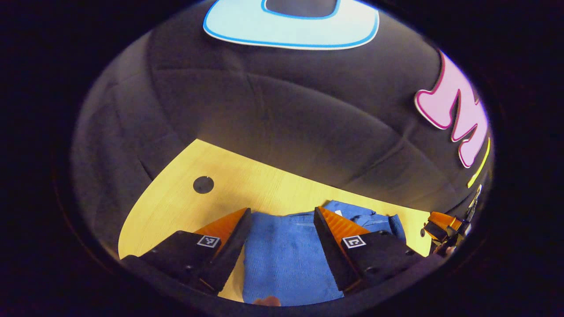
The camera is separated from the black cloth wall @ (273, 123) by 273mm.
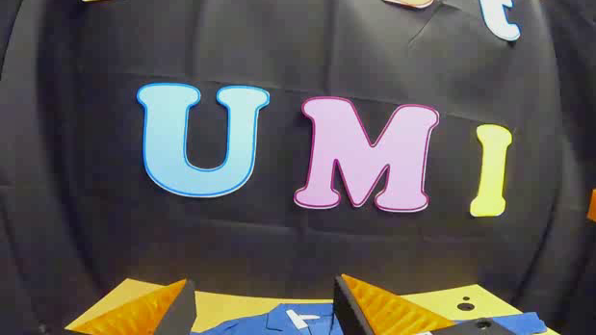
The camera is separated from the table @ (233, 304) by 739mm.
